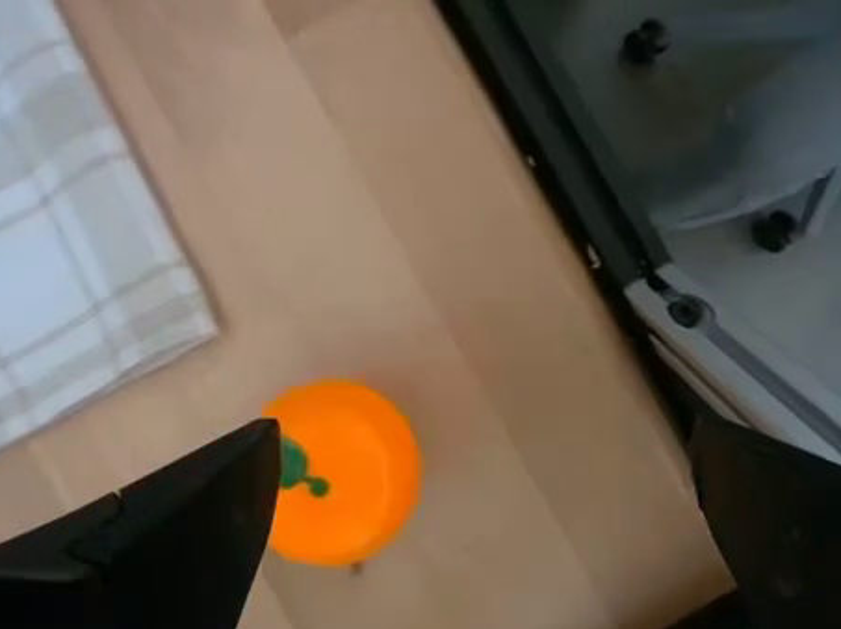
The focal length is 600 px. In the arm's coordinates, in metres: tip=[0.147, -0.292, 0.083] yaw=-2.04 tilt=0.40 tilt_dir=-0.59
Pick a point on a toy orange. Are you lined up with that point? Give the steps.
Toy orange: at (349, 451)
Where the gripper would land: (436, 414)
Error right in the image ~ -0.025 m
Error up in the image ~ -0.006 m
Image right, in the arm's axes = (cos(yaw), sin(yaw)) = (cos(-2.04), sin(-2.04)) = (-0.452, -0.892)
Image up, in the arm's axes = (-sin(yaw), cos(yaw)) = (0.892, -0.452)
Move = error right * image right + error up * image up = -0.025 * (-0.452, -0.892) + (-0.006) * (0.892, -0.452) = (0.006, 0.025) m
New position = tip + move = (0.147, -0.292) + (0.006, 0.025) = (0.153, -0.267) m
Distance to move = sqrt(0.006**2 + 0.025**2) = 0.026 m
Lined up (within 0.02 m)? 0.026 >= 0.02, so no
